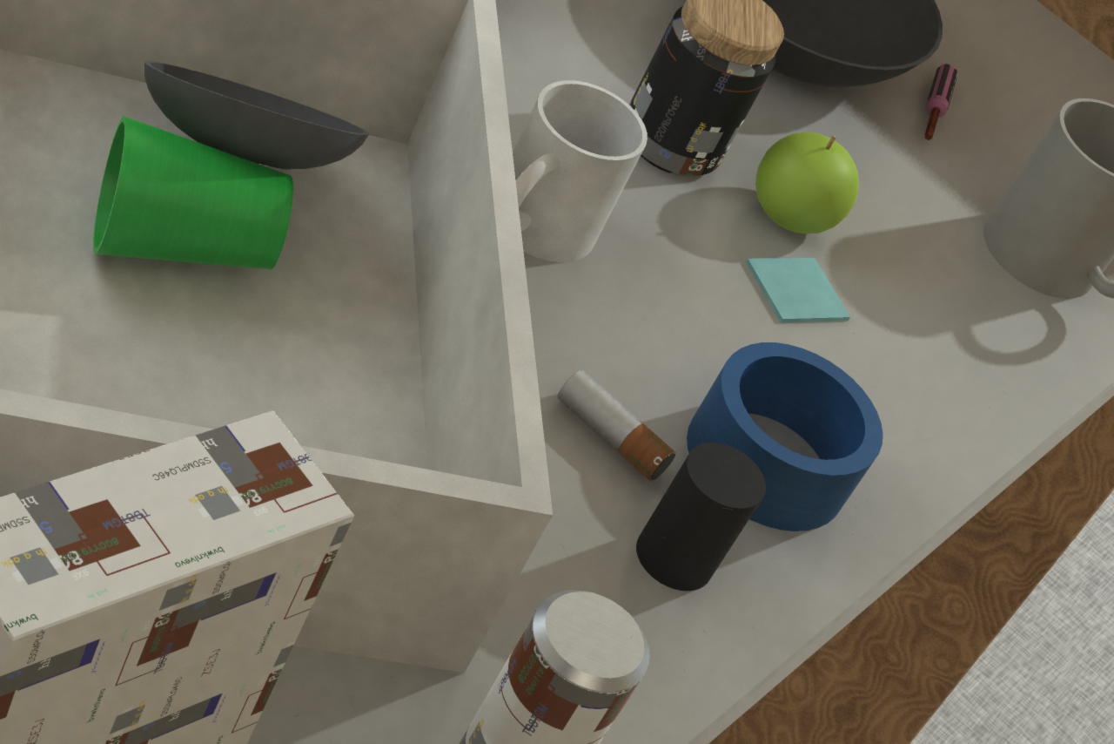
Can you measure the point at column 1028, row 371 to the cylinder near column 700, row 516?
1: 0.05 metres 2: 0.19 metres 3: 0.37 metres 4: 0.10 metres
3
Can you measure the point at column 949, row 552 to the bowl near column 250, row 122?
1: 0.48 metres 2: 1.04 metres 3: 2.26 metres
2
Can you measure the point at column 136, row 355 to the mug near column 570, row 175?
1: 1.24 metres 2: 0.59 metres 3: 0.28 metres
3
Can you measure the point at column 60, row 254 to the point at column 1107, row 587?
1: 1.91 metres 2: 0.62 metres 3: 1.09 metres 4: 3.35 metres
1
